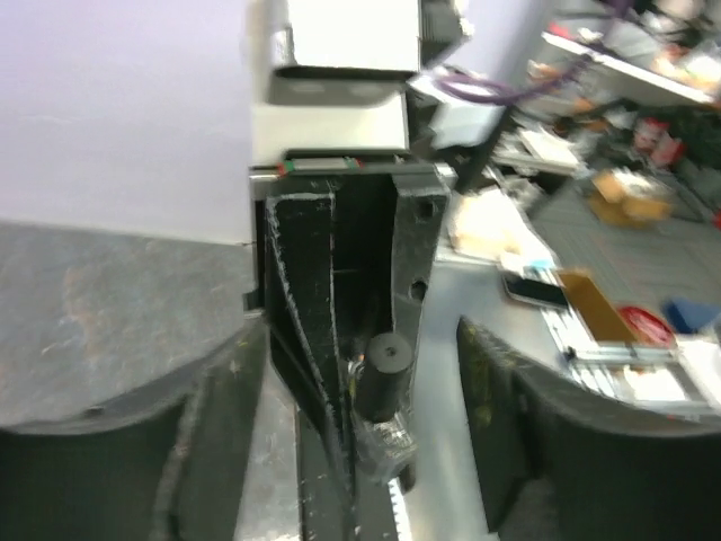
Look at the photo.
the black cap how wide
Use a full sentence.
A gripper closing on the black cap needs an opening of about 0.014 meters.
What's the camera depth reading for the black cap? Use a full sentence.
The estimated depth of the black cap from the camera is 0.135 meters.
